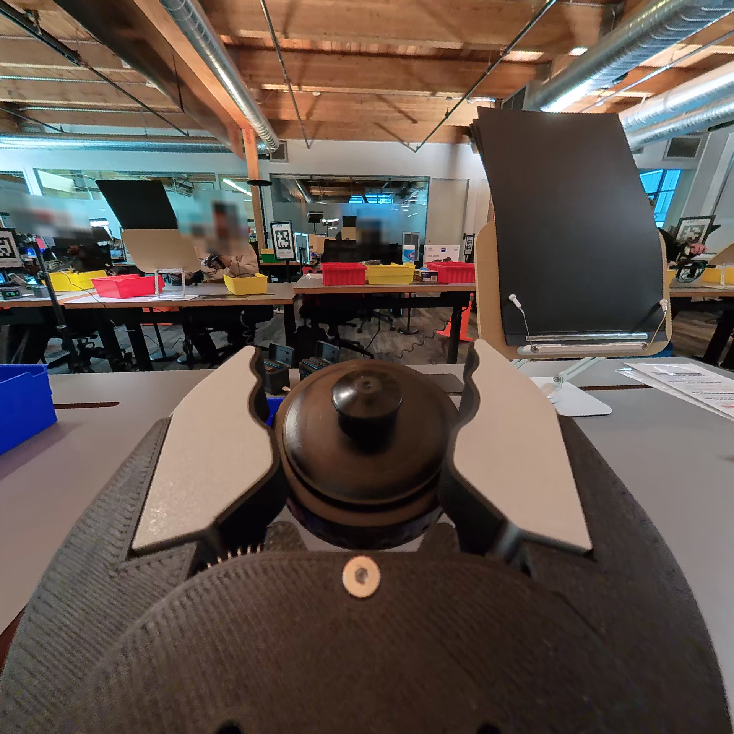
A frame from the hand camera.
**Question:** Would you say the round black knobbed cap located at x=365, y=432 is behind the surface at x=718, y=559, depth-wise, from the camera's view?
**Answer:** no

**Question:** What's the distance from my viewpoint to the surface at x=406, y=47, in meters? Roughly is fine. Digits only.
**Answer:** 4.16

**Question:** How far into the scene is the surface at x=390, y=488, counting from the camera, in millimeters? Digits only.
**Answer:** 99

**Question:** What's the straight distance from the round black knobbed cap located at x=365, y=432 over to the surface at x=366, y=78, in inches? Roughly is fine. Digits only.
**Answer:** 238

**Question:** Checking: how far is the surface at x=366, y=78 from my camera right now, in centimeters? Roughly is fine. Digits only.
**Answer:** 446

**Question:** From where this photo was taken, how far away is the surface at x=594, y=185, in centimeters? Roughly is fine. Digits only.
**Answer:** 55

